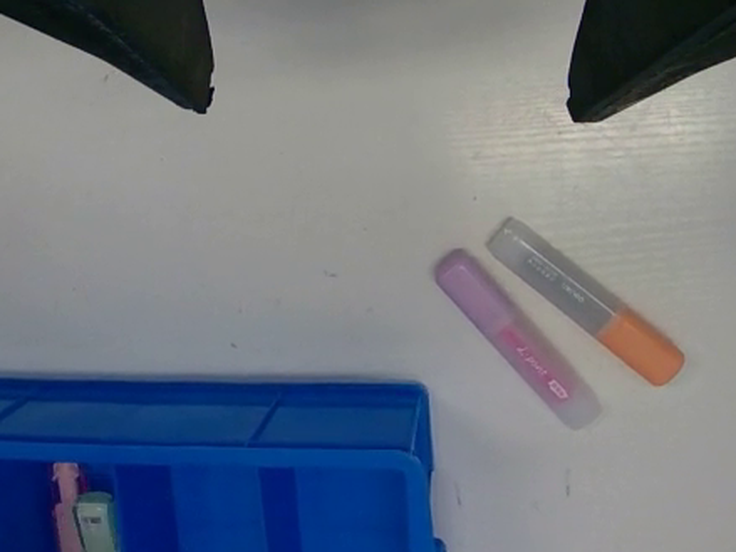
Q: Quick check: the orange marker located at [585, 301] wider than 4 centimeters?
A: nope
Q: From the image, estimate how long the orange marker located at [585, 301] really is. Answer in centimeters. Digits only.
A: 11.8
